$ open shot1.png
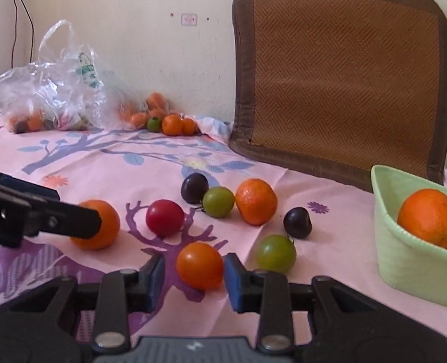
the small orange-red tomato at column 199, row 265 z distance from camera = 6.3 inches
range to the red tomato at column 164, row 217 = 8.1 inches
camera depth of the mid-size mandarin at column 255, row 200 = 9.1 inches
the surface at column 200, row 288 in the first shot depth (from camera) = 6.5 inches
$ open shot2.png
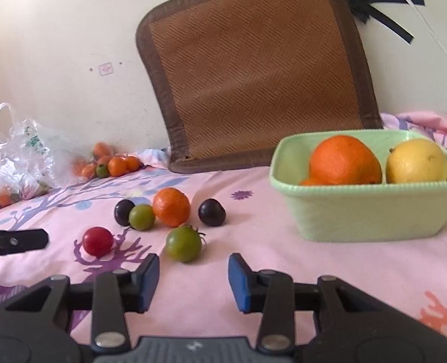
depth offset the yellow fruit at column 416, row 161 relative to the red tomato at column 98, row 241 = -1.8 inches
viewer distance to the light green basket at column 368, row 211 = 7.0 inches
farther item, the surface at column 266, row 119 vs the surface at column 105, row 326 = the surface at column 266, row 119
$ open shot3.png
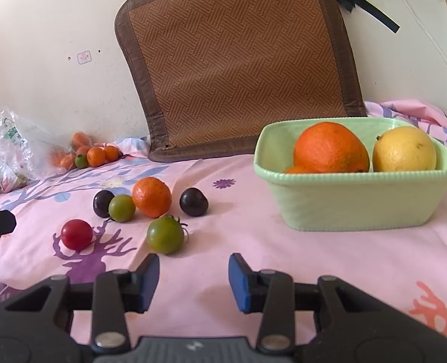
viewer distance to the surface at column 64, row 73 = 19.6 inches
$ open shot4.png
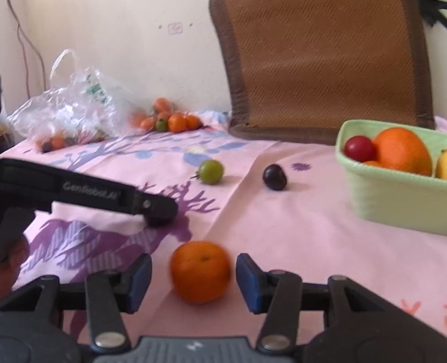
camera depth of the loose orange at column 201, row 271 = 5.1 inches
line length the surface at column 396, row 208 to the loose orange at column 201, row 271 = 6.5 inches
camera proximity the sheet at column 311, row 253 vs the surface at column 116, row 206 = the surface at column 116, row 206
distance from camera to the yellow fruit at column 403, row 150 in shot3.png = 7.5 inches
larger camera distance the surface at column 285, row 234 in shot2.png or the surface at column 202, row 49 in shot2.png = the surface at column 202, row 49 in shot2.png
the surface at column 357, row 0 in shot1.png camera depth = 13.5 inches
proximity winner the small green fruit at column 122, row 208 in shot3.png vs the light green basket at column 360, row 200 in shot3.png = the light green basket
